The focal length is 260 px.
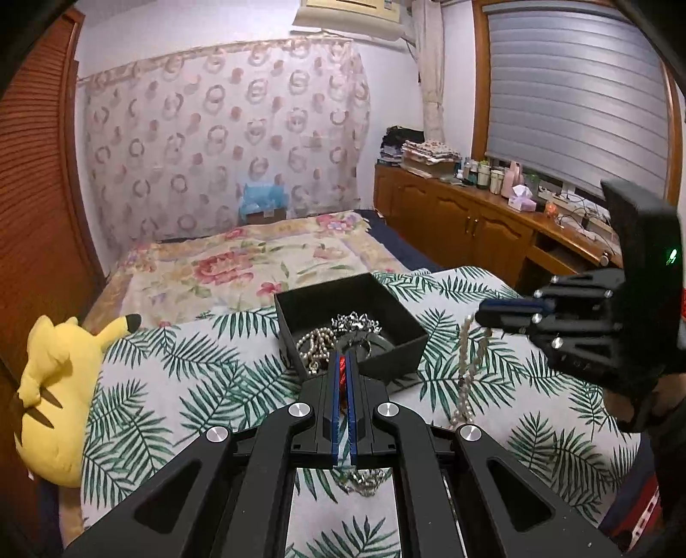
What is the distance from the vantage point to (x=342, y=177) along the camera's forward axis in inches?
79.47

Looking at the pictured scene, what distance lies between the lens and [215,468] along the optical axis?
51 millimetres

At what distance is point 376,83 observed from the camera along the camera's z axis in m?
1.700

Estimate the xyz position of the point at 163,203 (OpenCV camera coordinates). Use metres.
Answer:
(-1.361, -0.673, 1.586)

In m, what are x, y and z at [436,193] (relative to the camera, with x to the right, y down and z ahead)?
(0.615, -0.648, 1.577)

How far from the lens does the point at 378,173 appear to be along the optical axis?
2.130m

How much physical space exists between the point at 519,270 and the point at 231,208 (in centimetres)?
199.9

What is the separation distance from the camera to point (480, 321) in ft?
0.590

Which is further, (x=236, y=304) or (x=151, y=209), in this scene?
(x=151, y=209)

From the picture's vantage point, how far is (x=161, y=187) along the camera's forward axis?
4.978ft

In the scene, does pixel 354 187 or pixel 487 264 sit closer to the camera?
pixel 487 264

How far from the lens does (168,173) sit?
148.6cm

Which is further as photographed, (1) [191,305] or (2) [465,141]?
(2) [465,141]

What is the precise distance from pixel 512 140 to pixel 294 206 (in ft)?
5.804

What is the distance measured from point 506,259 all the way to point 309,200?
1546 millimetres

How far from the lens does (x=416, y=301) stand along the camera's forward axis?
0.390 metres

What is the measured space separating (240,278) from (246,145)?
4.248 feet
